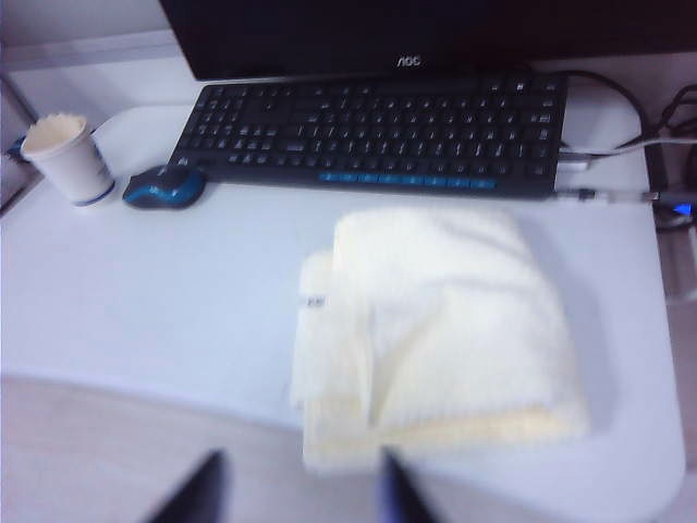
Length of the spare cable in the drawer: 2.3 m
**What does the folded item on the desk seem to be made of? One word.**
Fabric

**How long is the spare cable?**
The spare cable is 2.3 m long.

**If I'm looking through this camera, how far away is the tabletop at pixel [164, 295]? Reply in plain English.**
The camera sees the tabletop at pixel [164, 295] at a depth of 47.5cm.

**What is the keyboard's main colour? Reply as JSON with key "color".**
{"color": "black"}

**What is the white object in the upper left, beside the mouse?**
It is a disposable cup.

